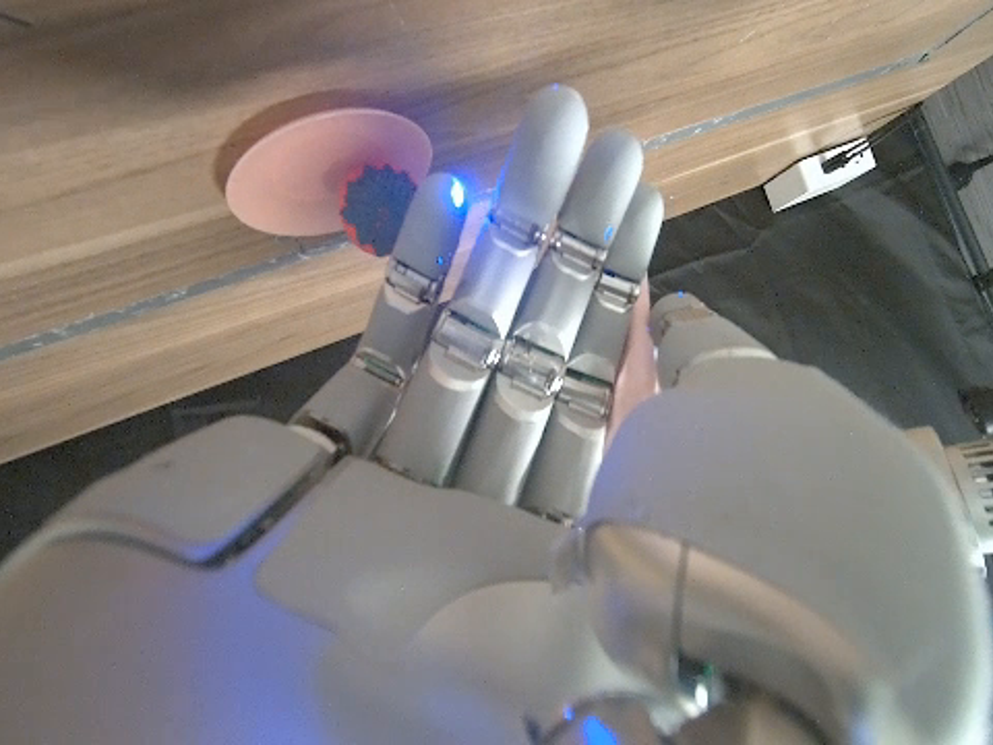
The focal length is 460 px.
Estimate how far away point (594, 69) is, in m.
0.251
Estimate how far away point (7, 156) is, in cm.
15.5
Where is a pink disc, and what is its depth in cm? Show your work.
Position in the image: (294, 168)
Endpoints: (241, 220), (406, 120)
Span in the image = sqrt((406 - 241)^2 + (220 - 120)^2) = 193 px
Physical span ≈ 9.4 cm
Distance from the camera = focal length * physical span / span in the image = 460 * 9.4 / 193 = 22.4 cm
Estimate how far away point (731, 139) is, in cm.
45.1
